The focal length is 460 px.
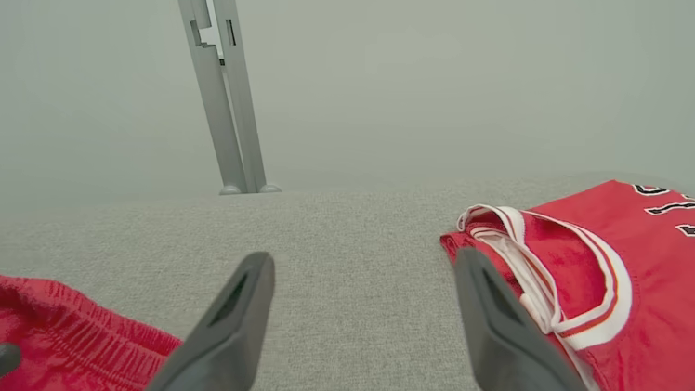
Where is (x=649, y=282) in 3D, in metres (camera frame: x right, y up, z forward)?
(0.181, -0.053, 0.270)

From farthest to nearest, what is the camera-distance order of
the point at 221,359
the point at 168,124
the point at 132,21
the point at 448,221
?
the point at 168,124, the point at 132,21, the point at 448,221, the point at 221,359

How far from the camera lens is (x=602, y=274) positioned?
280 mm

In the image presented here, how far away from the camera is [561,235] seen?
0.315 m

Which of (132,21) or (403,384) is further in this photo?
(132,21)

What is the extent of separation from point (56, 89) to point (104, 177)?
0.156 meters

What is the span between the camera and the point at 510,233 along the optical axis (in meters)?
0.310

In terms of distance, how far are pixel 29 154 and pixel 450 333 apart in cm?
78.6

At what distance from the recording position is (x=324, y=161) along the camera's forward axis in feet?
2.524

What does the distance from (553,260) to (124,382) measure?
0.843 feet

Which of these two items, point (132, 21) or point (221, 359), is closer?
point (221, 359)

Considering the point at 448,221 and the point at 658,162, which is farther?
the point at 658,162

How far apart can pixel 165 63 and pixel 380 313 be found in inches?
22.61

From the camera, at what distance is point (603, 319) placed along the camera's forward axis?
233 millimetres

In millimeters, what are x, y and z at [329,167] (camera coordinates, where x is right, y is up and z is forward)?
(-30, 45, 774)

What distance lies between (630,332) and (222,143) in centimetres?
65.2

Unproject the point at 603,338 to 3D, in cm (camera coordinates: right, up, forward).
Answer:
(12.9, -7.2, 22.6)

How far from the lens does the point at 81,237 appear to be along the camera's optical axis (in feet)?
1.345

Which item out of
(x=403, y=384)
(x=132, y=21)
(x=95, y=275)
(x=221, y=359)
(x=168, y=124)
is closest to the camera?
(x=221, y=359)

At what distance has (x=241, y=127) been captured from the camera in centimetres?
74.2

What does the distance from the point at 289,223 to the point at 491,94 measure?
17.76 inches

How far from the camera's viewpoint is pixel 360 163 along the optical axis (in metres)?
0.771

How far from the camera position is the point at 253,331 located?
0.088 metres
